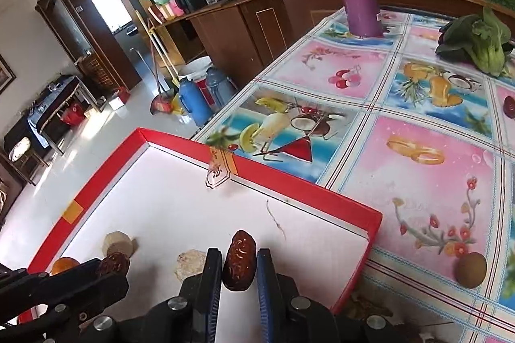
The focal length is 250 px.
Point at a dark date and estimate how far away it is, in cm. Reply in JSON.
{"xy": [240, 267], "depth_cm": 11.5}
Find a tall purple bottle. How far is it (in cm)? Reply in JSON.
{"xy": [365, 23], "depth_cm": 29.1}
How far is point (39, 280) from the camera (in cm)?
11.6
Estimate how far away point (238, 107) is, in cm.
26.6
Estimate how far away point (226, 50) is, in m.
1.36
